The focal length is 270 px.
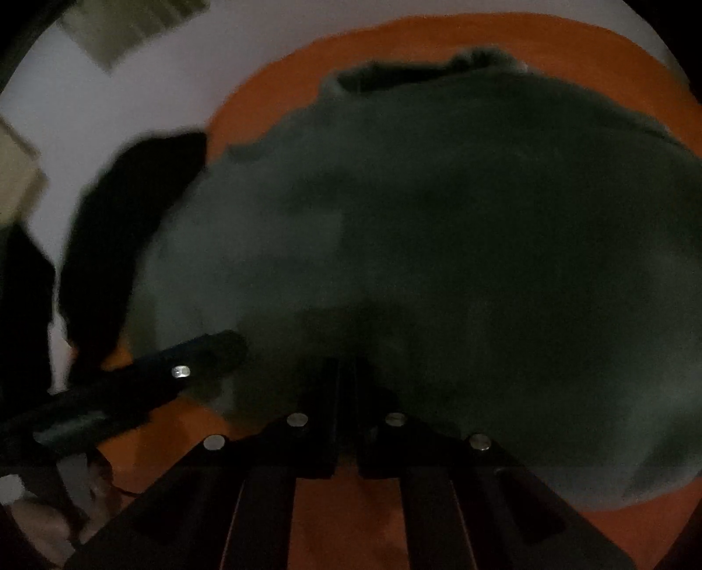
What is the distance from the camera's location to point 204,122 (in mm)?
617

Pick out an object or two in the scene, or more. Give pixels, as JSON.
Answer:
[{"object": "black garment", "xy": [119, 246]}]
